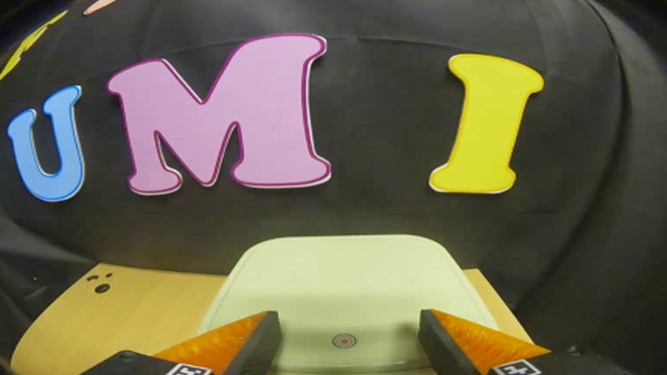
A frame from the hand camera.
Q: Which has the lower depth value, point (189, 302) or point (516, 115)? Use a full sentence.
A: Comparing point (189, 302) with point (516, 115), the nearer to the camera is point (516, 115).
Q: Depth reading at point (436, 146)? Use a full sentence.
A: In camera coordinates, point (436, 146) has a depth of 15.5 inches.
Q: Say the depth of point (323, 371). Use a full sentence.
A: By my estimate, point (323, 371) is 4.5 inches from the camera.
